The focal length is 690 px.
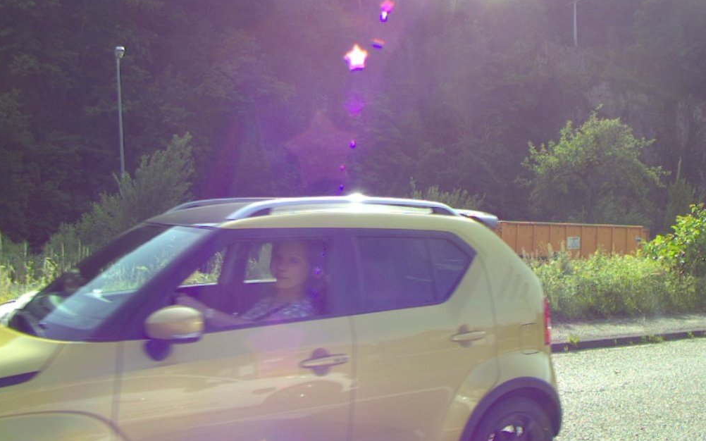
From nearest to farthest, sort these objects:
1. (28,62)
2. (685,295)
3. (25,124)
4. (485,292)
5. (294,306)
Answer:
(294,306)
(485,292)
(685,295)
(25,124)
(28,62)

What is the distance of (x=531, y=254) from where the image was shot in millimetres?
4286

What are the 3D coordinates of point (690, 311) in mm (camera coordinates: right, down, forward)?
(4969, 1300, 10414)

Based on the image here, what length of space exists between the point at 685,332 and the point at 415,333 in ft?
23.3

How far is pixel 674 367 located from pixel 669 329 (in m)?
2.48

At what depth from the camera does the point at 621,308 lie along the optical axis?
13.7 feet

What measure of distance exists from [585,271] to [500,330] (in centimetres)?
84

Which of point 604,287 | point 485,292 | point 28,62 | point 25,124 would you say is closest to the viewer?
point 485,292

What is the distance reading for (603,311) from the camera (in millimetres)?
4091

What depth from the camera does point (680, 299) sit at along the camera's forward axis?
12.0 meters

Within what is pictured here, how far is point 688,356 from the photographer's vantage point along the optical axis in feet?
24.4

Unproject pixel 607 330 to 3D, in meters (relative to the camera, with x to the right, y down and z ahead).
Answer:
(1.46, 0.61, 4.04)

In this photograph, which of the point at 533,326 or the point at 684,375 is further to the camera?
the point at 684,375

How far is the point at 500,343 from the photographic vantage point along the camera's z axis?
3554 millimetres

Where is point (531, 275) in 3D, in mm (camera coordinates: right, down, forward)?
(1095, 327, 4305)

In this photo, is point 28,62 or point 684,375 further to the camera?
point 28,62

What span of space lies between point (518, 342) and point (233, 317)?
151 cm

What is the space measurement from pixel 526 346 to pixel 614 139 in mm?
35526

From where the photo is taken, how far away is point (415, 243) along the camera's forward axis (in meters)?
3.85

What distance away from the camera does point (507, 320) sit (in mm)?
3590

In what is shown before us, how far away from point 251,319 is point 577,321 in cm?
193

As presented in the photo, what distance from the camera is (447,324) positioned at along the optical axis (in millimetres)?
3417

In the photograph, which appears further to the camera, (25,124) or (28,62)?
(28,62)
